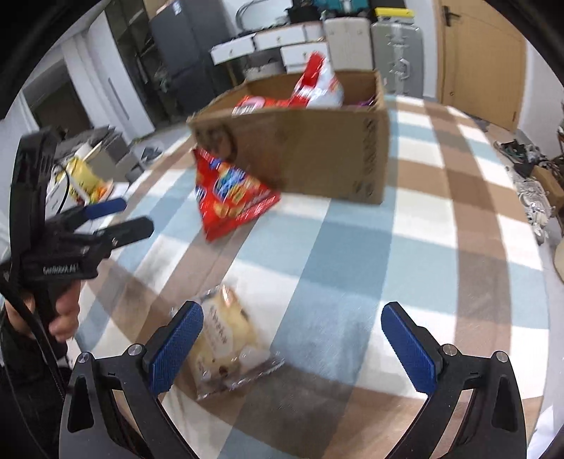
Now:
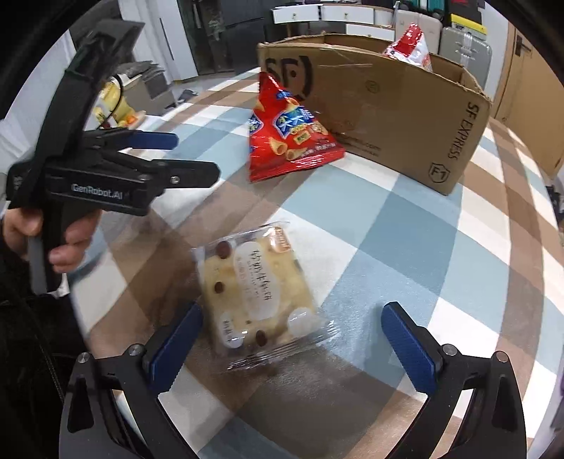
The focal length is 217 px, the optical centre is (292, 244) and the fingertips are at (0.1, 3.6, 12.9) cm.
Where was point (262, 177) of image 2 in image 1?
[217, 235]
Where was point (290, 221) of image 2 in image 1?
[243, 269]
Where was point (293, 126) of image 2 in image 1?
[229, 188]
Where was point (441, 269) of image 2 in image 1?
[380, 275]
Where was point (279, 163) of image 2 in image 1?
[227, 221]
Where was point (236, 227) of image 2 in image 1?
[203, 285]
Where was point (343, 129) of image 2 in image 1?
[274, 174]
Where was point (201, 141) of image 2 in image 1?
[164, 211]
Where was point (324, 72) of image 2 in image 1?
[242, 133]
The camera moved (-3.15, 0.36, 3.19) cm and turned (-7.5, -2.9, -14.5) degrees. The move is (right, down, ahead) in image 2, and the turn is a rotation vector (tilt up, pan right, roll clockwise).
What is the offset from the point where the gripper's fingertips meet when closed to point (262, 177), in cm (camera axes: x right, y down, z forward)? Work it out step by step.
In image 1: (217, 235)
Lens distortion: too large to triangulate
Depth by eye ≈ 16.3 cm
Right of the camera ≈ -2.4 cm
Down from the camera ≈ -5.3 cm
Offset = (right, down, depth) − fingertips = (-2.4, -5.3, 16.3) − (0.1, 3.6, 12.9) = (-2.5, -8.9, 3.4) cm
Between the fingers? no
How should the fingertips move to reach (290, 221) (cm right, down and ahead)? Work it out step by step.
In image 1: (243, 269)
Lens distortion: small
With the camera's turn undone = (243, 269) rotated by (7.5, 2.9, 14.5) degrees = (253, 229)
Shift in x = 253 − 290 = -37 px
Pixels from centre = 253 − 292 = -39 px
Depth = (focal length × move right − pixels from centre × move ahead) ÷ shift = (217 × (-3.15) − (-39) × 3.19) ÷ (-37) = (-683.55 − (-124.41)) ÷ (-37) = -559.14 ÷ (-37) = 15.1 cm
Right of the camera = (x − centre x) × depth ÷ focal length = (290 − 292) × 15.1 ÷ 217 = -0.1 cm
Down from the camera = (y − centre y) × depth ÷ focal length = (221 − 244) × 15.1 ÷ 217 = -1.6 cm
Offset = (right, down, depth) − fingertips = (-0.1, -1.6, 15.1) − (0.1, 3.6, 12.9) = (-0.2, -5.2, 2.2) cm
Between the fingers? no
